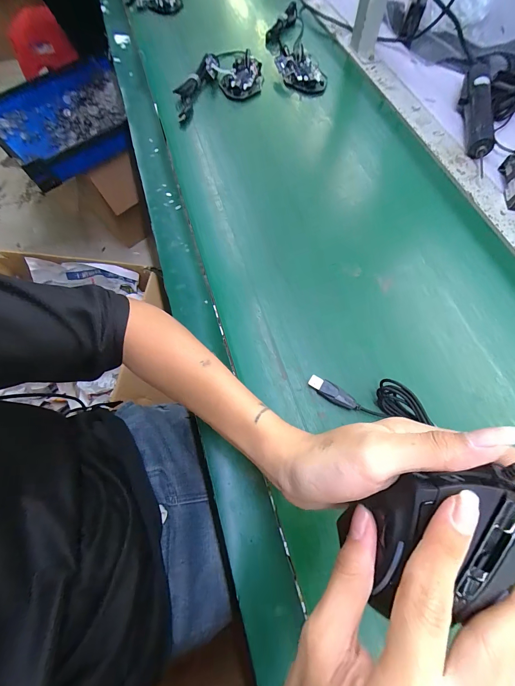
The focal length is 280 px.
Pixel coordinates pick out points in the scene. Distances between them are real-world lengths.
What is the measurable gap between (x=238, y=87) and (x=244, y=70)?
47 mm

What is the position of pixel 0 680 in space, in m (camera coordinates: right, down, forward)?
(-0.174, 0.229, 0.193)

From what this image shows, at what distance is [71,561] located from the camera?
272mm

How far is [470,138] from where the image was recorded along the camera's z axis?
436 mm

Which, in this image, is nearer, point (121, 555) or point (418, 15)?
point (121, 555)

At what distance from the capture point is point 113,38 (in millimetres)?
564

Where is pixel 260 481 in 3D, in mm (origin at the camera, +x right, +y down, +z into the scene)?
(2, 133, 272)

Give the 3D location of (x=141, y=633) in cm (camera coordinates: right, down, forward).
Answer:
(-13.1, 32.9, 32.1)

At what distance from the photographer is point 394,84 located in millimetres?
530

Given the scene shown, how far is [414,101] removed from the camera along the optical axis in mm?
508

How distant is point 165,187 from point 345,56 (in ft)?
1.684

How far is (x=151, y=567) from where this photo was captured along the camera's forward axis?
34.6cm

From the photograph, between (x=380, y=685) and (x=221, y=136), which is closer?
(x=380, y=685)

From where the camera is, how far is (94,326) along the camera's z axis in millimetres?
249

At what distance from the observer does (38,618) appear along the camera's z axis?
224 mm

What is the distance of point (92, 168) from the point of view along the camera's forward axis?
990 mm

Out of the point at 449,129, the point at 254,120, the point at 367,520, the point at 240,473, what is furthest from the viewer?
the point at 254,120

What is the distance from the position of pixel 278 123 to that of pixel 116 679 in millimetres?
858

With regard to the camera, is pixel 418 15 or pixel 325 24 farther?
pixel 325 24

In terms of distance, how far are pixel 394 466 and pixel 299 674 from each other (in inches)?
4.10

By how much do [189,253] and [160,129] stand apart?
0.261m

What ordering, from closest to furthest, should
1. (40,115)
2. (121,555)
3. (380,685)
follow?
(380,685), (121,555), (40,115)
